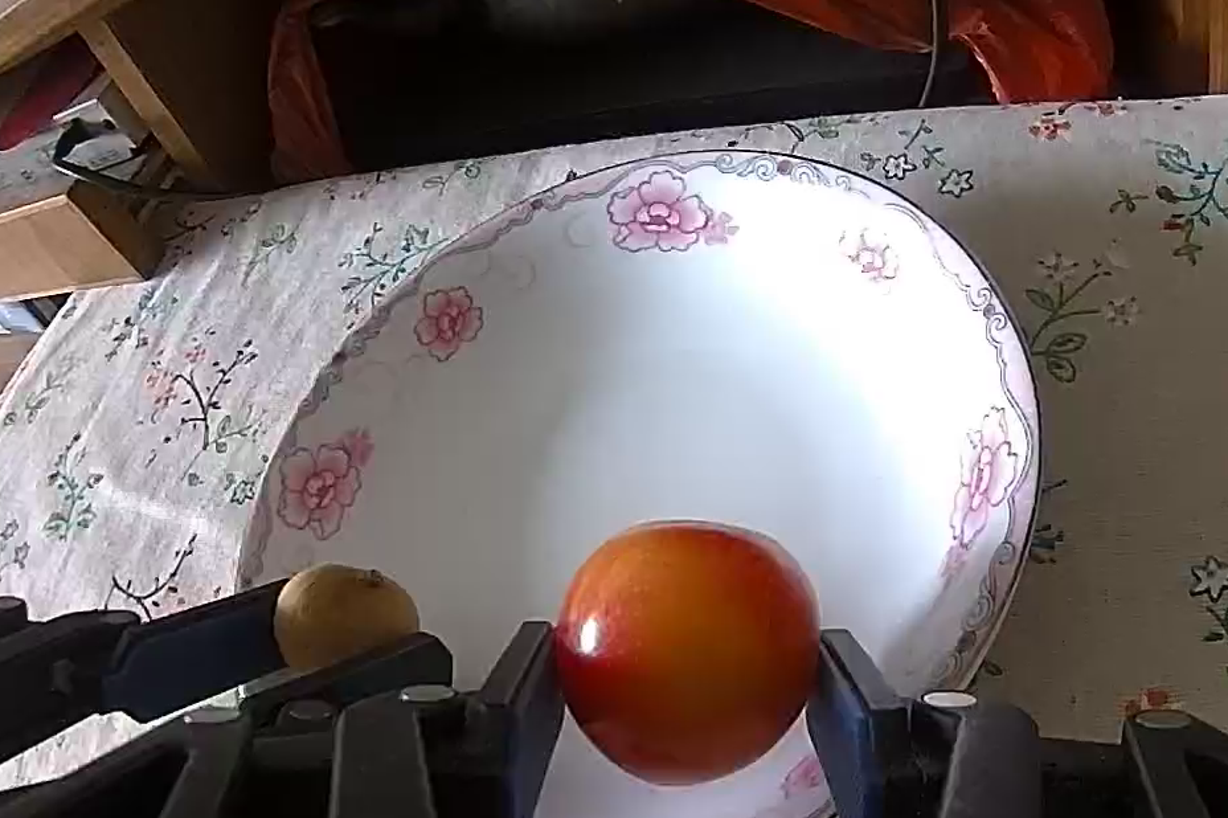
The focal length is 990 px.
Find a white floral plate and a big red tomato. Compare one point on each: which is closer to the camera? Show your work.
White floral plate: pixel (754, 342), depth ≈ 23.4 cm
Big red tomato: pixel (688, 628), depth ≈ 12.2 cm
Comparison: 12.2 < 23.4
Answer: big red tomato
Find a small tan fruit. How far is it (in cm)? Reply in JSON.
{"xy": [328, 616], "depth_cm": 18.3}
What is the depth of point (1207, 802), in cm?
7.5
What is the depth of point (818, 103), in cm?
33.3
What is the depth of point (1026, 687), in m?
0.172
